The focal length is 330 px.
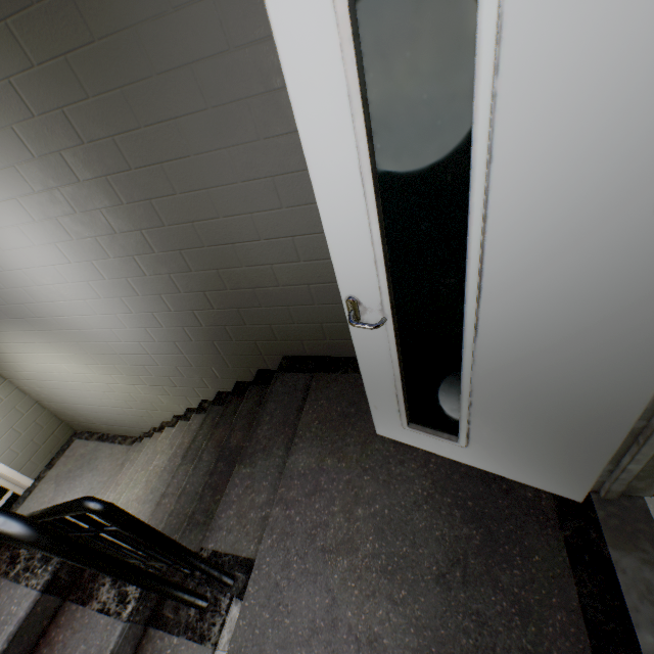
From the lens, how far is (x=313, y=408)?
2.19 meters

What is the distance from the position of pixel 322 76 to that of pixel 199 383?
2997 millimetres

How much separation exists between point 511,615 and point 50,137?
311 centimetres

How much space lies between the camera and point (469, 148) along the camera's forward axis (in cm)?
77

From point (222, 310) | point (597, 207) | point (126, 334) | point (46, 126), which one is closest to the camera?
point (597, 207)

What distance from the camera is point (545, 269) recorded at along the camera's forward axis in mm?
850

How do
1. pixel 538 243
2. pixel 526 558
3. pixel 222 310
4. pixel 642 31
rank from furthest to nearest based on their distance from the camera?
pixel 222 310, pixel 526 558, pixel 538 243, pixel 642 31

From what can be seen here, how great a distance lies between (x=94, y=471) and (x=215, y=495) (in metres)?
3.48

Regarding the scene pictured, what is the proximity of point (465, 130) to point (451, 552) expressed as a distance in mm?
1617

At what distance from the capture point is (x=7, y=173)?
200 centimetres

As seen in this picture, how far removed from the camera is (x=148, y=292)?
2.48 meters

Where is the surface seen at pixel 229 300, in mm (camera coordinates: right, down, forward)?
(-698, -186, 2340)

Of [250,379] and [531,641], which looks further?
[250,379]

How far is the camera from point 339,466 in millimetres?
1847

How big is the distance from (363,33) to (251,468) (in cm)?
202

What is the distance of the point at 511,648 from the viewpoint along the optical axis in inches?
46.9

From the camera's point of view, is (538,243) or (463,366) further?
(463,366)

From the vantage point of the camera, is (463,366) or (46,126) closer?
(463,366)

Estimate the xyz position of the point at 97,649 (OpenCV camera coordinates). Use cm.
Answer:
(-83, 117, 119)

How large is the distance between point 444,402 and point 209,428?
7.30ft

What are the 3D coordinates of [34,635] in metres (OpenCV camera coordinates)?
(-1.11, 1.16, 1.23)

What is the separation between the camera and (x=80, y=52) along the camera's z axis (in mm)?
1459

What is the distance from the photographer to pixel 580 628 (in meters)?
1.19
